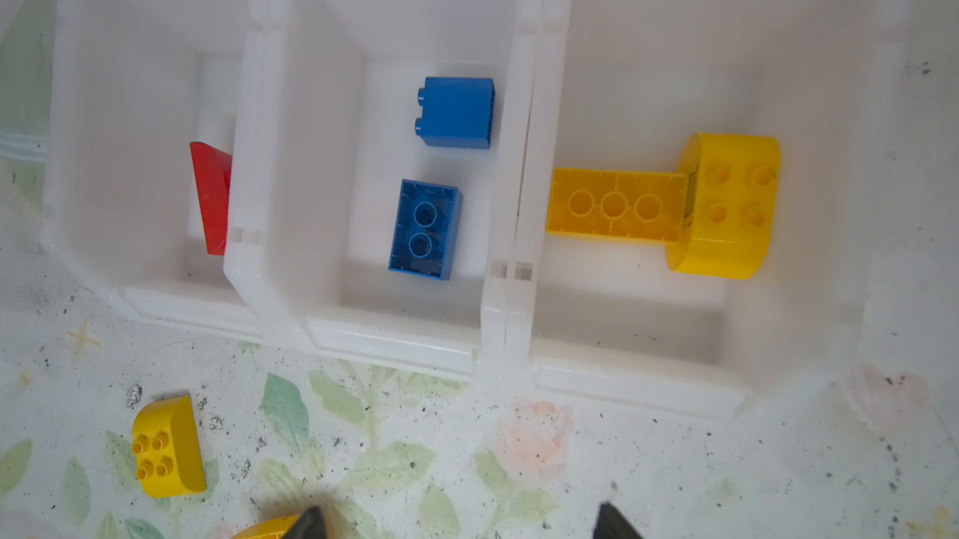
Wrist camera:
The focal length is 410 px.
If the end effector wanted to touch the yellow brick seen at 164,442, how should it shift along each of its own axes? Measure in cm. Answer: 19.0 cm left, 11.3 cm down, 13.7 cm forward
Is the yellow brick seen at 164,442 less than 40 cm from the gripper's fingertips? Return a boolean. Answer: true
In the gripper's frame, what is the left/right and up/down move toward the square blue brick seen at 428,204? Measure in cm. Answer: 1.5 cm left, 2.7 cm up
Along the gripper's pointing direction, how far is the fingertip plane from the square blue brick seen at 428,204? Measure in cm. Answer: 16.2 cm
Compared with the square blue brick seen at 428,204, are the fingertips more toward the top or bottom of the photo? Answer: bottom
